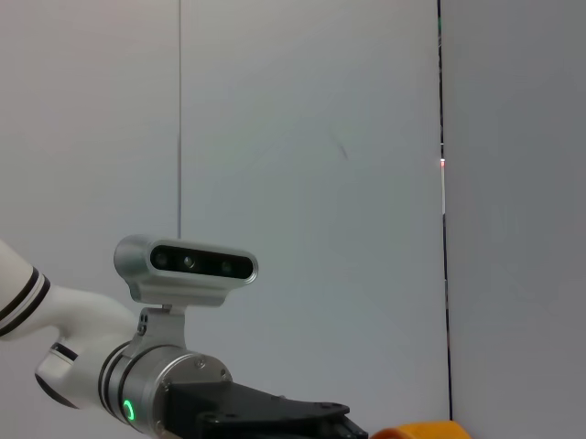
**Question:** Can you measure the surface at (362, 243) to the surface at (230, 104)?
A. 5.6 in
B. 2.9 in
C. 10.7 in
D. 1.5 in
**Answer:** C

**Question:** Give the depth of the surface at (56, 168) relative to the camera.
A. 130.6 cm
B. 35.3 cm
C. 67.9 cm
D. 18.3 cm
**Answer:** C

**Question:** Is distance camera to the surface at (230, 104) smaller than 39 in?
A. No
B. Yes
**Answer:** B

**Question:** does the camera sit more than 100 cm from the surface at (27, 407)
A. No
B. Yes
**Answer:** A

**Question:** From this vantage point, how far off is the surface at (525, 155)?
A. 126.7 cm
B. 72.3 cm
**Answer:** B

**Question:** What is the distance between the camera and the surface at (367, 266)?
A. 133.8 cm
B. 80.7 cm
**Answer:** B

